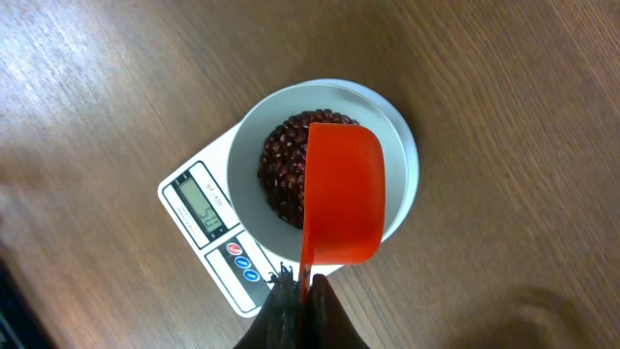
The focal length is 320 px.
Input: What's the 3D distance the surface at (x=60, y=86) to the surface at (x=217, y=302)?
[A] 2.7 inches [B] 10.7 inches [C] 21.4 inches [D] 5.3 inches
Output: [B]
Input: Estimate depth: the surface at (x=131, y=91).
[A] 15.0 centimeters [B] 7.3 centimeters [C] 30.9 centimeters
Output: [C]
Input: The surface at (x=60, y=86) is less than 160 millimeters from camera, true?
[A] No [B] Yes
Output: [A]
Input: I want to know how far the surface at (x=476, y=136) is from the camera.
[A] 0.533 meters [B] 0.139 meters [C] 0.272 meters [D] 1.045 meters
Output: [C]
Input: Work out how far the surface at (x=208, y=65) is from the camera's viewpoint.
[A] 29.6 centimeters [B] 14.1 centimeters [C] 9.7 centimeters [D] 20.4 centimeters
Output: [A]
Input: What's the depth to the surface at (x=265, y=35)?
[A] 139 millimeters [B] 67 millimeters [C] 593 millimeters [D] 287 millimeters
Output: [D]
